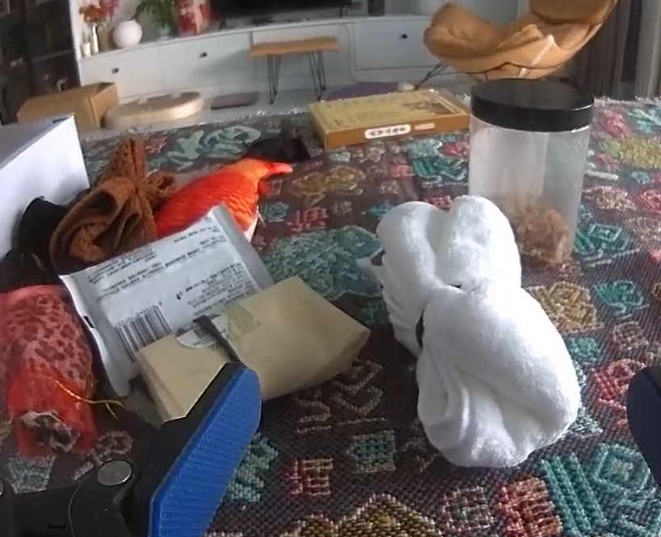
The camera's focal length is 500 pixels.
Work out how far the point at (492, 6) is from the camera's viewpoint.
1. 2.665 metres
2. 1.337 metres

1. 2.665 metres

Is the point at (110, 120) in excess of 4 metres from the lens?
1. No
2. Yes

1. No

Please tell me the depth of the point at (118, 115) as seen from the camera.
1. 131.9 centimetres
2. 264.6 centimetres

2. 264.6 centimetres

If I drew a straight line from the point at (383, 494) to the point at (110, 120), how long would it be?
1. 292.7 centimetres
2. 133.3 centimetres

1. 292.7 centimetres

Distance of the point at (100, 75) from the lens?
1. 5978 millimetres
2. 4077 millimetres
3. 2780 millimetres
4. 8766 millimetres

3. 2780 millimetres

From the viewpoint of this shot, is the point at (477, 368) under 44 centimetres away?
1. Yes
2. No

1. Yes

